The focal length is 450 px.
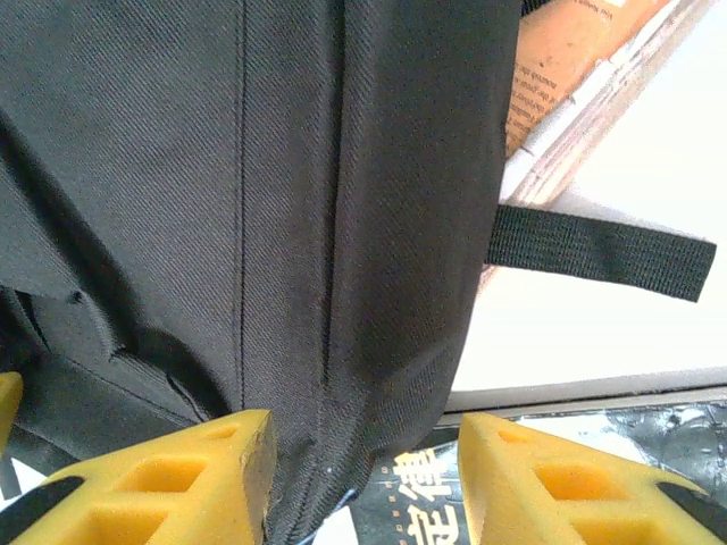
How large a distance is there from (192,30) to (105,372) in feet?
0.533

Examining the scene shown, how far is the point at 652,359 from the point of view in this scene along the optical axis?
0.640ft

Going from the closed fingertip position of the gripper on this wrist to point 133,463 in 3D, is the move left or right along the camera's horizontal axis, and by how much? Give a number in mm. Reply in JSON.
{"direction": "left", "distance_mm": 37}

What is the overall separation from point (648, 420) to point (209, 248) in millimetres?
190

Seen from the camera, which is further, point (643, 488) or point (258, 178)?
point (258, 178)

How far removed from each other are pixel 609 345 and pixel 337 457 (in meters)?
0.137

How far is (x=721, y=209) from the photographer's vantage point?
0.182 metres

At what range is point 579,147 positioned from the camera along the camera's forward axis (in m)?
0.184

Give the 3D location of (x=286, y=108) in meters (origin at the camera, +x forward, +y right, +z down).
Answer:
(0.107, -0.018, -0.039)

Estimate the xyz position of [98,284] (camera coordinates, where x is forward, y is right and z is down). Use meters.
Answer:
(0.156, -0.092, 0.005)

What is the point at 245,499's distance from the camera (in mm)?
75

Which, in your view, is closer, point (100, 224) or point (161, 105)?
point (161, 105)

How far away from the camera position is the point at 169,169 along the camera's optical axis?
0.405ft

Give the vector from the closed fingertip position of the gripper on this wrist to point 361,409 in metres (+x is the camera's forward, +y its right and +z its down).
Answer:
(0.039, -0.001, 0.007)

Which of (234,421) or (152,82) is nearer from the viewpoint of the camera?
(234,421)

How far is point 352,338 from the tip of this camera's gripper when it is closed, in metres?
0.034

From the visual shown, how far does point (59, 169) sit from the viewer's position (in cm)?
13.9

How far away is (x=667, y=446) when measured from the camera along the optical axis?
183 mm

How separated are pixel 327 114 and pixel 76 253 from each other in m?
0.105

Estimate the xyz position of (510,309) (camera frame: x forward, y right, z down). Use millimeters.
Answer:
(217, 74, 19)

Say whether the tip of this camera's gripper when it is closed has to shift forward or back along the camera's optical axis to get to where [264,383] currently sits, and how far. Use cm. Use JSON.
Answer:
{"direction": "forward", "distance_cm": 5.0}

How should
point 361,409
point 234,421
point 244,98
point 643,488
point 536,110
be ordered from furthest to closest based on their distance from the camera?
point 536,110
point 361,409
point 244,98
point 234,421
point 643,488

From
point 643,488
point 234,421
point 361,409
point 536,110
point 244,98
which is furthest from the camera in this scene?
point 536,110

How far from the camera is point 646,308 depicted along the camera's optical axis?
0.195 meters

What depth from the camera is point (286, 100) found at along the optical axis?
10.7 centimetres

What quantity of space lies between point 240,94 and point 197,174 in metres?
0.026
